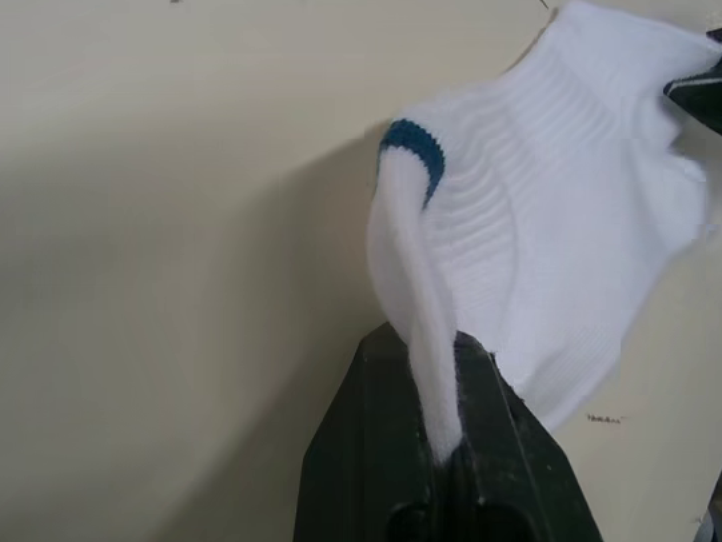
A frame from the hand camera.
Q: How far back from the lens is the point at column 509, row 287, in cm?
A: Approximately 11.6 cm
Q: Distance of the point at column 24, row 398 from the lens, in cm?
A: Approximately 7.1 cm
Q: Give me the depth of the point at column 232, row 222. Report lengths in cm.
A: Approximately 9.3 cm
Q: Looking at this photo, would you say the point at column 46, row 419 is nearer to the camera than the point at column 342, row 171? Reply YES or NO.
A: YES
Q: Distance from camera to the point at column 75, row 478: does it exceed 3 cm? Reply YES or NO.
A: YES
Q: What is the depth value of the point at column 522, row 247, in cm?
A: Approximately 12.2 cm
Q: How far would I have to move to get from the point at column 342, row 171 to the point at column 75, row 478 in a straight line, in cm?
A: Approximately 6.9 cm
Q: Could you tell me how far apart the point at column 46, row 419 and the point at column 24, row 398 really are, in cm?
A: Approximately 0.4 cm
